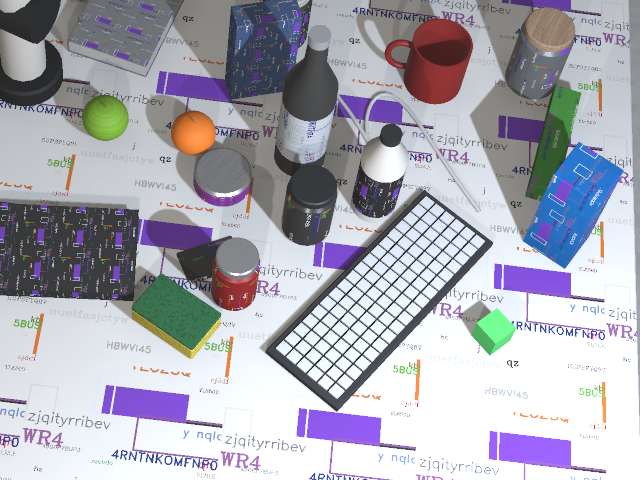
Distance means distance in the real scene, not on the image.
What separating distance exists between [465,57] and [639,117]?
48.95 inches

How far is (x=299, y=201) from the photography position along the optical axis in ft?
6.75

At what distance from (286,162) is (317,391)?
36.0 cm

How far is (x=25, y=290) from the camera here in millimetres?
2053

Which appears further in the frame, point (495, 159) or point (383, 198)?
point (495, 159)

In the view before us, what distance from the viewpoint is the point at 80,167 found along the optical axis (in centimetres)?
218.1

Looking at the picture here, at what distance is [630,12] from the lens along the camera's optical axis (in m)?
3.57

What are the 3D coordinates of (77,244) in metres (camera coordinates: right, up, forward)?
(-0.342, -0.006, 2.094)

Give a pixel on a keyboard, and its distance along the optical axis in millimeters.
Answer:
(379, 300), 2105 millimeters

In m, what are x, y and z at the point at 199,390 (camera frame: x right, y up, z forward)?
(-0.164, -0.205, 2.027)

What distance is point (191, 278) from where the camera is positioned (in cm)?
210.9

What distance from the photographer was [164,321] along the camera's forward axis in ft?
6.67

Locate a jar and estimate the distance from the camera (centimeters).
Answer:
[235,274], 199.8 centimeters

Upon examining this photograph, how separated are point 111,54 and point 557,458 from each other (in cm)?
89.1

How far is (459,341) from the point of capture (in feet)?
6.91

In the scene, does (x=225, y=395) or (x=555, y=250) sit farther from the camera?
(x=555, y=250)

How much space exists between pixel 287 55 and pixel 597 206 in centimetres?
51.5

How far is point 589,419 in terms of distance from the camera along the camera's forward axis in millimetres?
2066

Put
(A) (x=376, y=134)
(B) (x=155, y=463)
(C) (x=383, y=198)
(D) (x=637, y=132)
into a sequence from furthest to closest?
1. (D) (x=637, y=132)
2. (A) (x=376, y=134)
3. (C) (x=383, y=198)
4. (B) (x=155, y=463)
